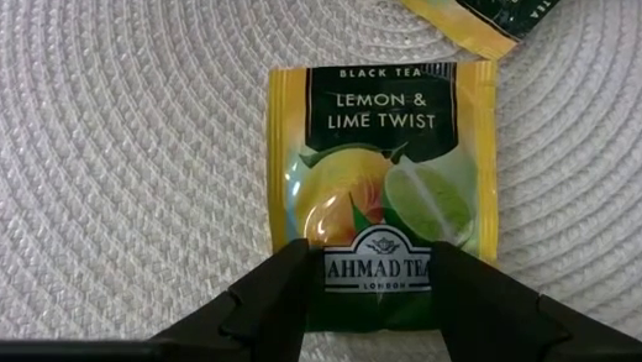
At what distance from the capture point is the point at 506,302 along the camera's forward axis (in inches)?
2.79

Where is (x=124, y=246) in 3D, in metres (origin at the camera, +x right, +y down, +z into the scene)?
(-0.055, 0.018, 0.114)

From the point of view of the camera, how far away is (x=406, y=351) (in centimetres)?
10.6

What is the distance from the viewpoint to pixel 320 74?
113 millimetres

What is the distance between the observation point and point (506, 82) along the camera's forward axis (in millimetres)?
120

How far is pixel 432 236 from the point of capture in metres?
0.10

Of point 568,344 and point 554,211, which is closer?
point 568,344

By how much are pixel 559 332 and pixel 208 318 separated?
0.06 m

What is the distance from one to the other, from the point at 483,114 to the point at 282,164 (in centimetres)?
5.7

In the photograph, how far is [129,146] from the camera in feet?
0.40

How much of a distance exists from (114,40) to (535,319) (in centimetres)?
14.0

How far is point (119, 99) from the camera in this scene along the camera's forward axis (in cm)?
12.6

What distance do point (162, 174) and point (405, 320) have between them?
3.12 inches

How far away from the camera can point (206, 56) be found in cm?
12.9

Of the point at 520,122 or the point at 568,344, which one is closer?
the point at 568,344

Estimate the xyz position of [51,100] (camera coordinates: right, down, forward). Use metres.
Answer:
(-0.082, -0.024, 0.125)

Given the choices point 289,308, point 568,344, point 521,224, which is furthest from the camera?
point 521,224

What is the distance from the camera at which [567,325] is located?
6.2 cm

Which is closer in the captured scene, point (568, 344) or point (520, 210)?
point (568, 344)

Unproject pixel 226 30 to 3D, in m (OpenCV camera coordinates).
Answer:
(-0.030, -0.048, 0.130)

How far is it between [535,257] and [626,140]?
4.4 cm

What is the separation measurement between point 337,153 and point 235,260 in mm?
41

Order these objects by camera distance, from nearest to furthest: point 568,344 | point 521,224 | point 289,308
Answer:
point 568,344
point 289,308
point 521,224
